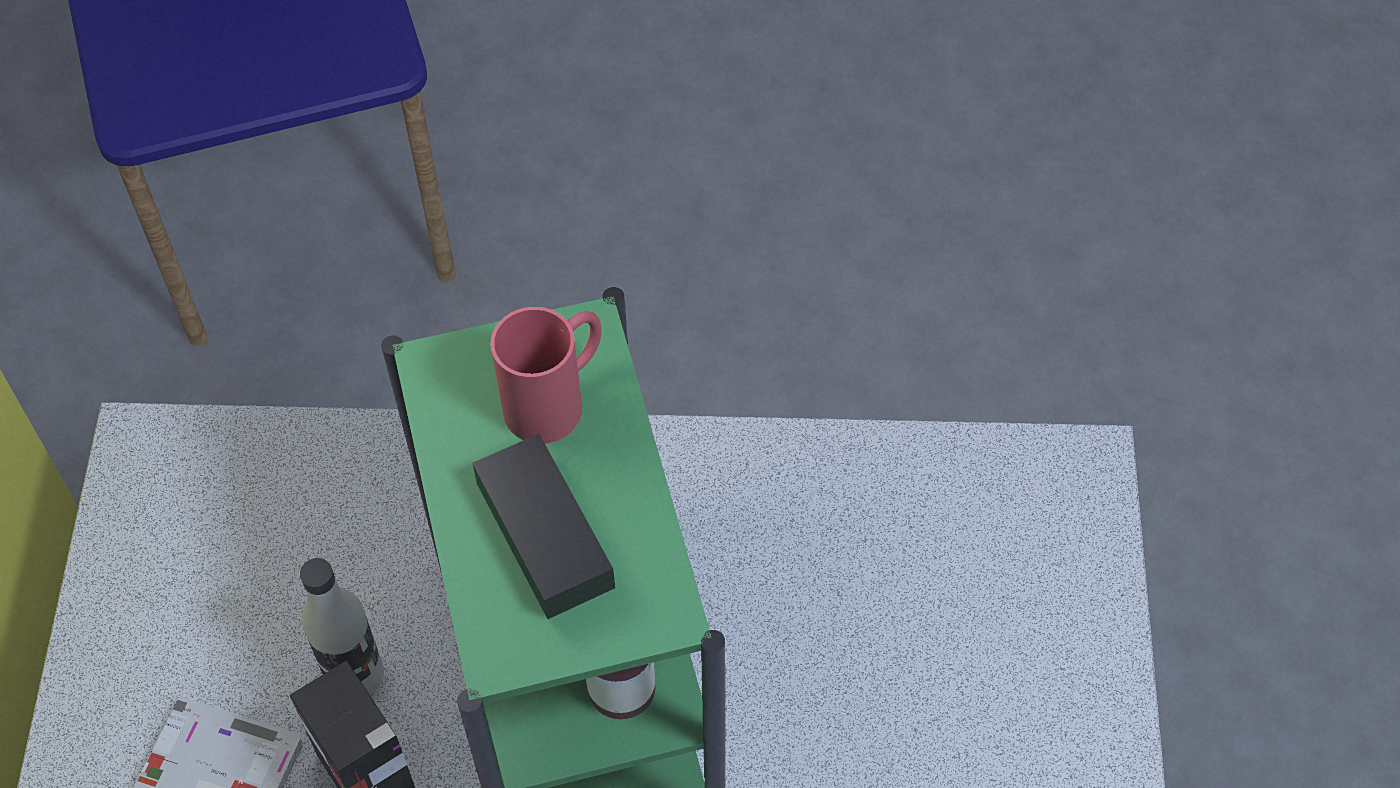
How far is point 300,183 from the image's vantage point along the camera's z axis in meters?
3.190

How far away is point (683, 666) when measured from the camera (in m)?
1.849

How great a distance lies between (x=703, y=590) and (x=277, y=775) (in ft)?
1.541

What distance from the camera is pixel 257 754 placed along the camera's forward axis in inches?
79.89

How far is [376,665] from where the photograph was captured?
6.736 feet

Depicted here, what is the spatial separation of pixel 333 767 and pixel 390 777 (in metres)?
0.071

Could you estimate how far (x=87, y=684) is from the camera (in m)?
2.088

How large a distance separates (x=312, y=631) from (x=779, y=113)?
60.85 inches

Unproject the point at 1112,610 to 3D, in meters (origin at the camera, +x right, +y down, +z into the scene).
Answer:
(0.428, 0.225, 2.119)

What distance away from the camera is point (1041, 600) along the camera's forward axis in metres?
2.126

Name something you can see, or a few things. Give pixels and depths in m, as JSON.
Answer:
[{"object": "box", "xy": [350, 732], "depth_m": 1.894}, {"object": "block", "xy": [544, 526], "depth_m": 1.648}]

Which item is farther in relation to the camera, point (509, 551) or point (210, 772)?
point (210, 772)

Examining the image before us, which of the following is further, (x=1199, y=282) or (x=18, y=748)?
(x=1199, y=282)

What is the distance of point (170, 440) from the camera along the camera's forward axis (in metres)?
2.238

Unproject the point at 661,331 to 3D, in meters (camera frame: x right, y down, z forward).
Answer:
(-0.057, -0.093, 3.038)

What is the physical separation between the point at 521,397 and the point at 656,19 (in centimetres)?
180.2

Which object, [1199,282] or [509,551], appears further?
[1199,282]

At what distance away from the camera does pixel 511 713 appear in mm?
1827
